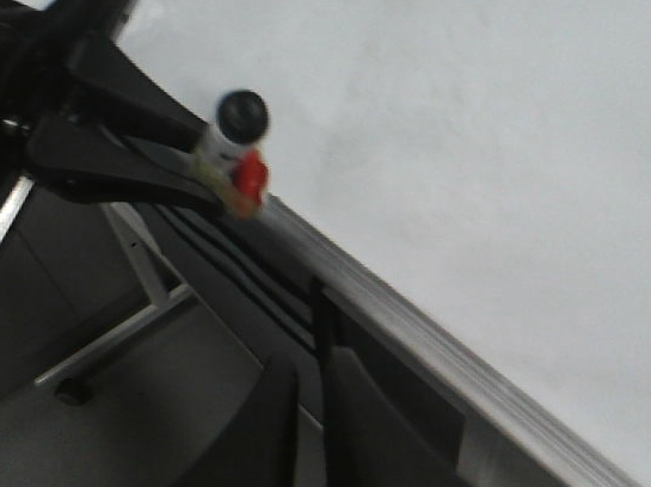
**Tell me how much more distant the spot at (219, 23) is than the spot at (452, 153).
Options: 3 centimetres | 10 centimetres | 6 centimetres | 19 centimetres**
10 centimetres

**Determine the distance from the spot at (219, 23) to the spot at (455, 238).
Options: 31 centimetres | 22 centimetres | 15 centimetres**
22 centimetres

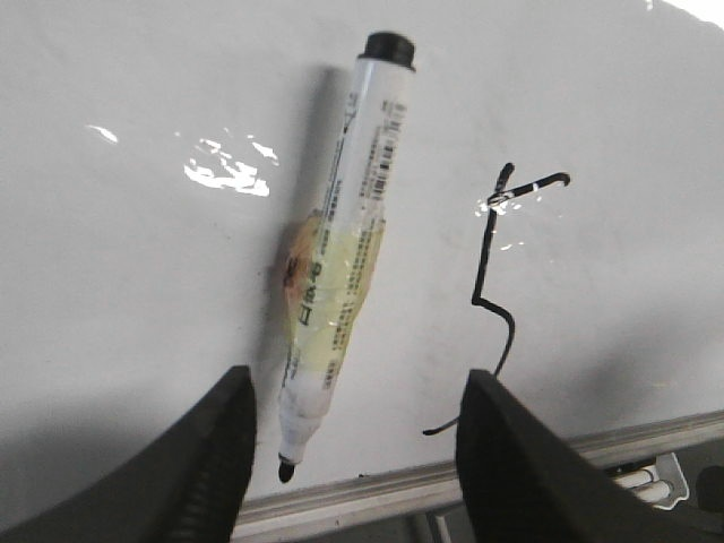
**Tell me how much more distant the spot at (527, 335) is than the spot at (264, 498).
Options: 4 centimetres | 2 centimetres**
4 centimetres

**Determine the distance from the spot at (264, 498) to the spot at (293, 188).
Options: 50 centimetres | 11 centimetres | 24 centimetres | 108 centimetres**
11 centimetres

